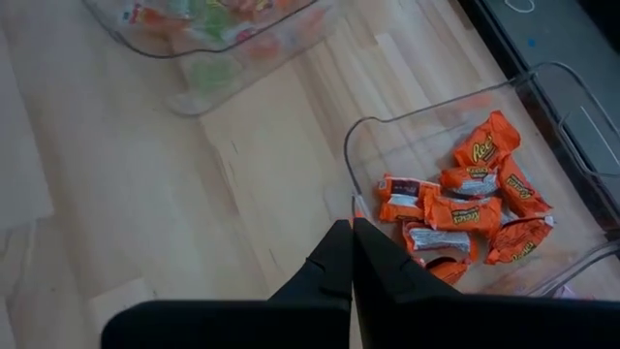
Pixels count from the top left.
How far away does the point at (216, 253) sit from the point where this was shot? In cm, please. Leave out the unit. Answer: 28
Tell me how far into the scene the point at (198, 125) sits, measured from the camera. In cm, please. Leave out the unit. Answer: 31
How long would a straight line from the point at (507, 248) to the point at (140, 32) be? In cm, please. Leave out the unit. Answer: 43
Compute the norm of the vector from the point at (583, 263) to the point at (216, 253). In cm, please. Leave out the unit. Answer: 40
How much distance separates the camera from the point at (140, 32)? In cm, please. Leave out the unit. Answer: 33
